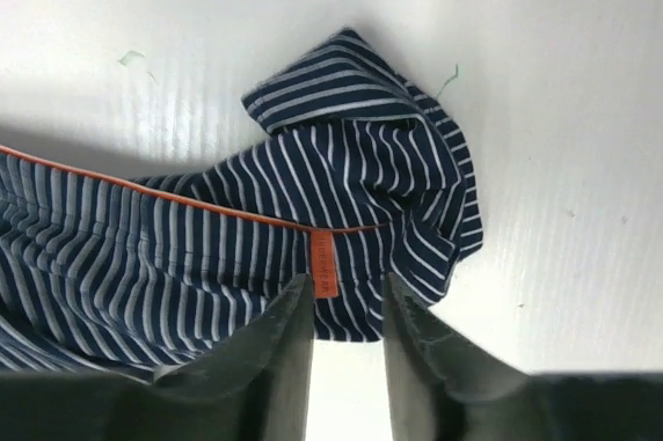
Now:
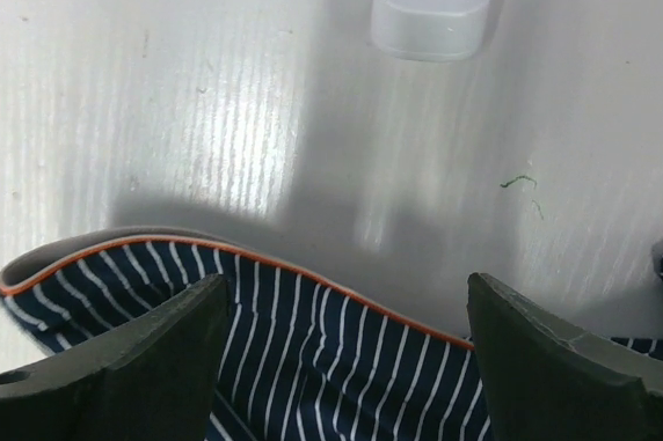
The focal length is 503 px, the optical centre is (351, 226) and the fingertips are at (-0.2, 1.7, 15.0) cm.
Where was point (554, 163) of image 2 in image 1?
[158, 40]
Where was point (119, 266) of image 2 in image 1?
out of view
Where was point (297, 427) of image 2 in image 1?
out of view
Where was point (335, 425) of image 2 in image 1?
[23, 259]
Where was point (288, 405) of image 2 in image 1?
out of view
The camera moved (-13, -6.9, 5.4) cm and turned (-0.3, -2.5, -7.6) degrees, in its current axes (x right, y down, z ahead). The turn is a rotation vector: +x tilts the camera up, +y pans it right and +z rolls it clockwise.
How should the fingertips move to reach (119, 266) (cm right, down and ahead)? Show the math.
Match in image 1: out of view, so can't triangulate
Depth: about 14.8 cm
Right of the camera = (x - centre x) * depth / focal length = (119 - 351) * 14.8 / 503 = -6.8 cm
Down from the camera = (y - centre y) * depth / focal length = (266 - 226) * 14.8 / 503 = 1.2 cm
From the fingertips = (right, down, depth) - fingertips = (-6.8, 1.2, 14.8) - (-0.2, 1.7, 15.0) = (-6.6, -0.5, -0.2) cm
Between the fingers? no
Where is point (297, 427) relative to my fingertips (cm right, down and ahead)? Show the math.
Match in image 1: out of view, so can't triangulate
Depth: about 15.9 cm
Right of the camera = (x - centre x) * depth / focal length = (297 - 351) * 15.9 / 503 = -1.7 cm
Down from the camera = (y - centre y) * depth / focal length = (427 - 226) * 15.9 / 503 = 6.4 cm
From the fingertips = (right, down, depth) - fingertips = (-1.7, 6.4, 15.9) - (-0.2, 1.7, 15.0) = (-1.5, 4.7, 0.9) cm
Between the fingers? no
